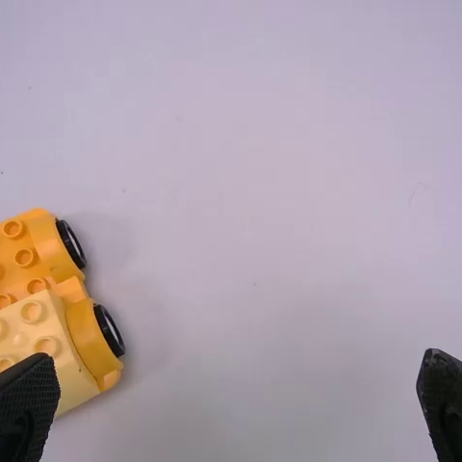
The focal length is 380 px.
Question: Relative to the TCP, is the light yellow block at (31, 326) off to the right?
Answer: no

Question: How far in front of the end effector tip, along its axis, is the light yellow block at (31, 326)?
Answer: around 49 mm

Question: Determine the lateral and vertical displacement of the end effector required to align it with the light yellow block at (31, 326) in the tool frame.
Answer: 82 mm to the left and 26 mm down

